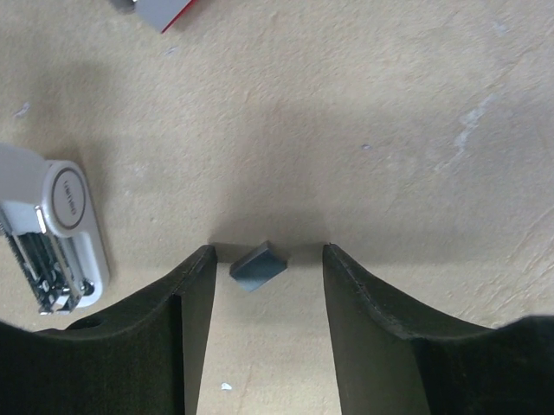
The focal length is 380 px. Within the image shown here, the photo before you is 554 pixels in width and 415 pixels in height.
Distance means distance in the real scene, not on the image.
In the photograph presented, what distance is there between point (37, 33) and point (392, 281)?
6.16 inches

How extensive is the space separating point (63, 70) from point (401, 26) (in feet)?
0.35

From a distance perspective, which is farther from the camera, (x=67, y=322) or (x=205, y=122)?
(x=67, y=322)

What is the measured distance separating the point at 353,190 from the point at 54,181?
3.97 inches

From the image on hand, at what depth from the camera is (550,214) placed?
146 millimetres

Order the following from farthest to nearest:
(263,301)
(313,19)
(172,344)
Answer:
1. (263,301)
2. (313,19)
3. (172,344)

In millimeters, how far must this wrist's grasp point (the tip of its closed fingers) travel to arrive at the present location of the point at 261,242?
5

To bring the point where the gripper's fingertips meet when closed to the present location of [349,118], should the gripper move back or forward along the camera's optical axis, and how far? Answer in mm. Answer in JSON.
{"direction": "back", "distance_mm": 21}

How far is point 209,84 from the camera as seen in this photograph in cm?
12.2

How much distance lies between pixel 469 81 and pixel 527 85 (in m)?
0.02

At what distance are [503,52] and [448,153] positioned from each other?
3.5cm

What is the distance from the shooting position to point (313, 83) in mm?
123

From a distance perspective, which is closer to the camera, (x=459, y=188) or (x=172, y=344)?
(x=172, y=344)

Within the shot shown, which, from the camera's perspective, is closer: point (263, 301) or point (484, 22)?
point (484, 22)

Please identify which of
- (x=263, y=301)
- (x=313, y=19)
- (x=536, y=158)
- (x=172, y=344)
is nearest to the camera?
(x=172, y=344)

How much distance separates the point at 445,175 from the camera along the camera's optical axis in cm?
13.8

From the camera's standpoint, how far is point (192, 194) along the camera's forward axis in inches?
5.52

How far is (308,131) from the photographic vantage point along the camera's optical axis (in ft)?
0.43

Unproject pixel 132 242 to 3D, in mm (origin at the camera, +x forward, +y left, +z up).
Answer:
(150, 58, -14)

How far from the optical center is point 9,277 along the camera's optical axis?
157 mm

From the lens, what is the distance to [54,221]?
117mm

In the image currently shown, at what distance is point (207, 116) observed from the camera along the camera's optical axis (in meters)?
0.13

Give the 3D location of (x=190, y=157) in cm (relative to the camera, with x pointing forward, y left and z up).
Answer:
(13.4, 3.1, 1.8)

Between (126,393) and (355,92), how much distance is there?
0.348 feet

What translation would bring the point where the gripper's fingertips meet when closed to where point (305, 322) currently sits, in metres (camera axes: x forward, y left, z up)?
(0.021, -0.016, -0.035)

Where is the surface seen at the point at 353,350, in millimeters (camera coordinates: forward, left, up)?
(92, -19, -35)

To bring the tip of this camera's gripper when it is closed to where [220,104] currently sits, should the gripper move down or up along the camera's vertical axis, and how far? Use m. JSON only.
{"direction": "up", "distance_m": 0.052}
